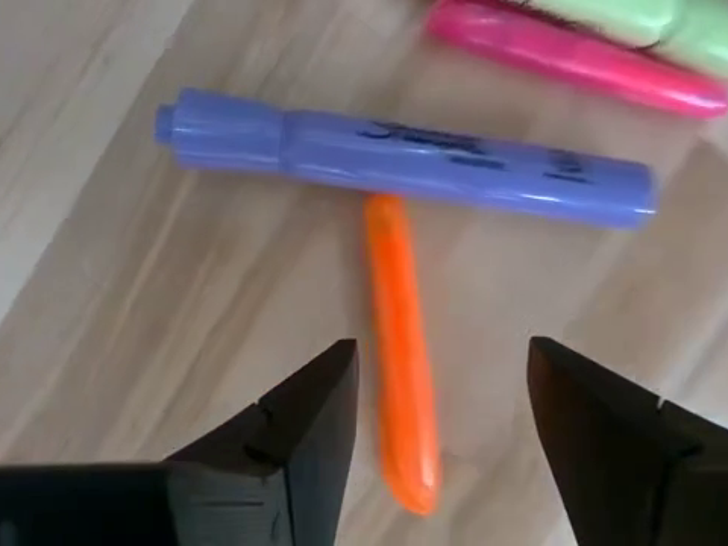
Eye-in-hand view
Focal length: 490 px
From the viewpoint of this photo, the spot at (x=326, y=243) is 5.1 inches away.
A string stretched from the spot at (x=140, y=200) to the purple marker at (x=408, y=158) would measure 2.6 inches.
The camera is separated from the spot at (x=14, y=82) by 4.7 inches.
The estimated depth of the purple marker at (x=408, y=158) from the camera is 4.5 inches.
